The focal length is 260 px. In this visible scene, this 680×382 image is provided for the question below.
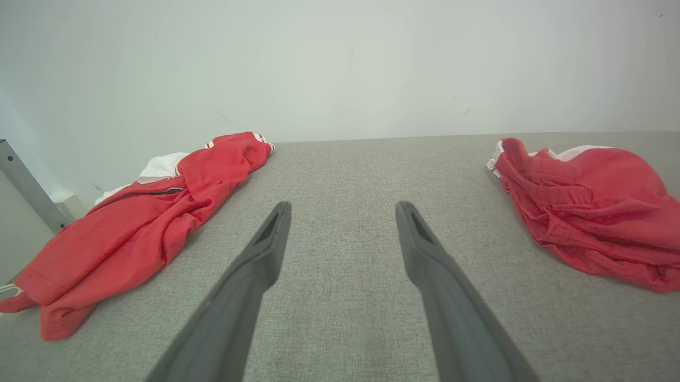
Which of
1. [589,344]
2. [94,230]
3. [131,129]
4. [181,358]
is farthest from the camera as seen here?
[131,129]

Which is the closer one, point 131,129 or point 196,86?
point 196,86

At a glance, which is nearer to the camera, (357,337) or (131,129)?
(357,337)

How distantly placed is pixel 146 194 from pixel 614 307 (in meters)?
0.434

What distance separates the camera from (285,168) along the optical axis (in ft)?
1.211

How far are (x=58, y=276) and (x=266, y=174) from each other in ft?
0.751

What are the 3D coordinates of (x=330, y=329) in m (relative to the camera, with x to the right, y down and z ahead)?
(-0.007, 0.092, 0.181)

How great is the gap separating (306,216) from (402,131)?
0.435 m

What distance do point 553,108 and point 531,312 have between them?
2.025ft

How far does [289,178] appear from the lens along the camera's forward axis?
34.2 centimetres

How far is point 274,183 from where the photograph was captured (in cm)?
33.6

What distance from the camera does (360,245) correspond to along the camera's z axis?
235mm

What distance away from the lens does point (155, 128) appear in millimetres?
631

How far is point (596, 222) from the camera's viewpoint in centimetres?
19.3

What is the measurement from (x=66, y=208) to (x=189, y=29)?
0.639 meters

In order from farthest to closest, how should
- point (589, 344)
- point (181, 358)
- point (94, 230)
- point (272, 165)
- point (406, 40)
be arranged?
point (406, 40) > point (272, 165) > point (94, 230) > point (589, 344) > point (181, 358)

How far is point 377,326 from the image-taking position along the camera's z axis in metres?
0.181

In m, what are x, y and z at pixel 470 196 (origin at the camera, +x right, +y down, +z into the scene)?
(0.142, -0.006, 0.278)

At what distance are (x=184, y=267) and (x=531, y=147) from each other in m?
0.478

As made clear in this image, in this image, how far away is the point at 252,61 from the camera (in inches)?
21.67

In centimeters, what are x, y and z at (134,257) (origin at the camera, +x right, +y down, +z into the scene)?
(-18.4, 4.9, 22.0)

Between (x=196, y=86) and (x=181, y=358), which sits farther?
(x=196, y=86)

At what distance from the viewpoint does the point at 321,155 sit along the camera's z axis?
1.320 ft
